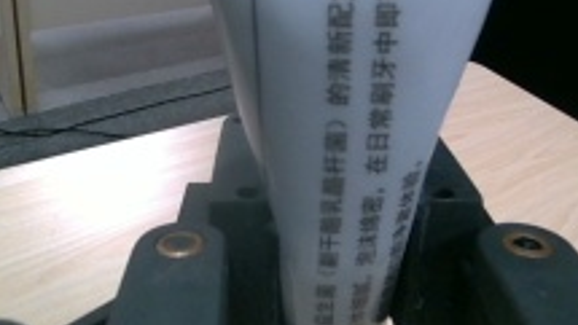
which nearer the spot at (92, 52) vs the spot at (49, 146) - The spot at (49, 146).
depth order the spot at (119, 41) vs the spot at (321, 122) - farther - The spot at (119, 41).
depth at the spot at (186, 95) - 1.8 meters.
